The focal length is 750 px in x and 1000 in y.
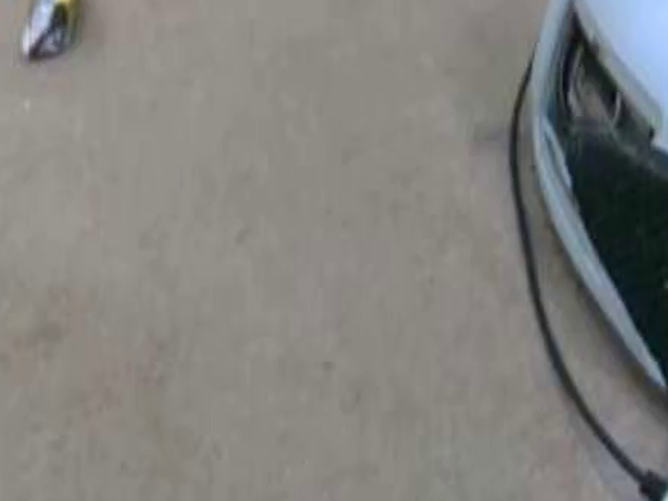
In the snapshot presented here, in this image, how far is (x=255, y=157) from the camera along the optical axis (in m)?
0.790

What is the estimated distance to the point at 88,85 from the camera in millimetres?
830

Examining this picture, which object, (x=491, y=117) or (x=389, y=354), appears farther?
(x=491, y=117)

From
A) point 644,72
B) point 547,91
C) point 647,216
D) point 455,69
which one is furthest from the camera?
point 455,69

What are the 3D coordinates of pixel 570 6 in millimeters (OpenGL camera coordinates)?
(215, 171, -733)

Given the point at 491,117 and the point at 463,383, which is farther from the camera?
the point at 491,117

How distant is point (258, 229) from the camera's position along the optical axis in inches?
28.37

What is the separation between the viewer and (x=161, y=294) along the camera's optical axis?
0.647m

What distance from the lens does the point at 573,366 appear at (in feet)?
2.217

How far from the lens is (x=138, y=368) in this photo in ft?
1.953

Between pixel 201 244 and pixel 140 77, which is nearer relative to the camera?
pixel 201 244

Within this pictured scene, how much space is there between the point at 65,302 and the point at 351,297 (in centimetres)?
25.0

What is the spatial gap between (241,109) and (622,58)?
39.1 centimetres

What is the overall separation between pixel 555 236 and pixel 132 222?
0.407 metres

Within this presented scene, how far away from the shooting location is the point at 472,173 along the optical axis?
823 millimetres

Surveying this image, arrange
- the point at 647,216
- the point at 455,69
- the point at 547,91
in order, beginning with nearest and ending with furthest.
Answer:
the point at 647,216
the point at 547,91
the point at 455,69

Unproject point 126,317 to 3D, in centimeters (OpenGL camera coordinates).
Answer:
(-17.6, -4.4, -62.5)

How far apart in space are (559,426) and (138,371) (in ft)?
1.079

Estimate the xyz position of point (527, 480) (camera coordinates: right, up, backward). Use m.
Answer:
(0.137, -0.124, -0.596)

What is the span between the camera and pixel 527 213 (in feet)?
2.595

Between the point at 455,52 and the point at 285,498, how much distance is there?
572mm

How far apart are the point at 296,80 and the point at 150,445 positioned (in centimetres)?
43.6

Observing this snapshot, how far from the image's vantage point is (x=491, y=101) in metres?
0.918
